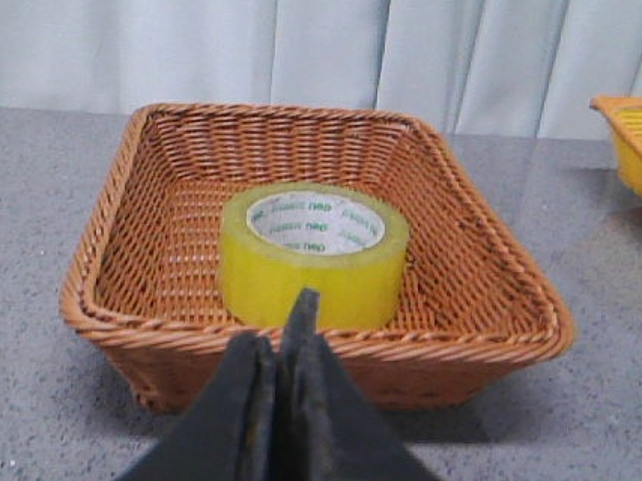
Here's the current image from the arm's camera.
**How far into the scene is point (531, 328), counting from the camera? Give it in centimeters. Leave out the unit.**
37.3

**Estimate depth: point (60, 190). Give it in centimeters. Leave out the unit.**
58.7

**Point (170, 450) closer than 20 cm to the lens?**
Yes.

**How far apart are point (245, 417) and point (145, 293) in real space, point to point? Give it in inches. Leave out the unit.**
13.9

